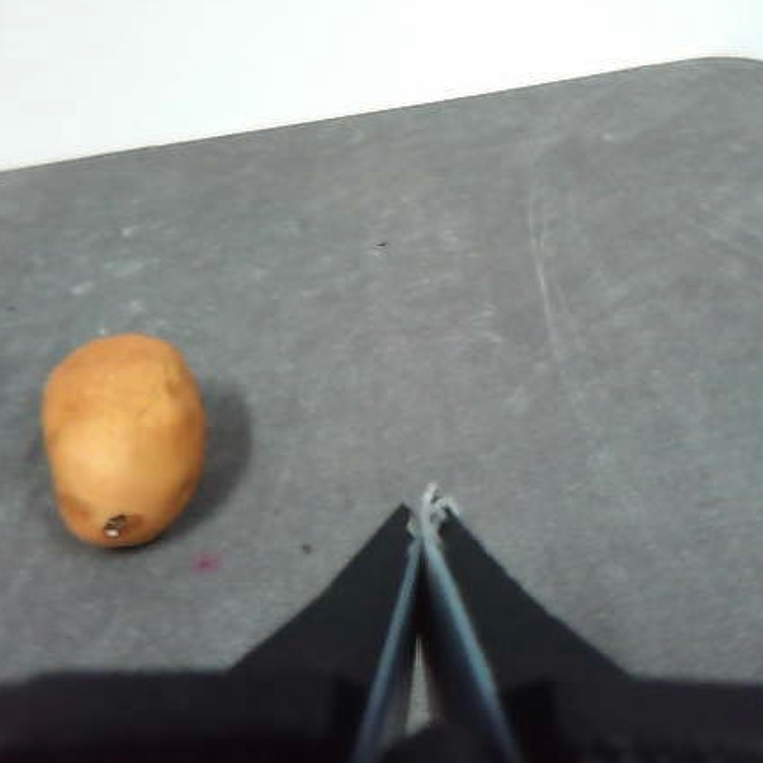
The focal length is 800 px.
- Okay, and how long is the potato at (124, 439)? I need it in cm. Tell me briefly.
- Maybe 8 cm.
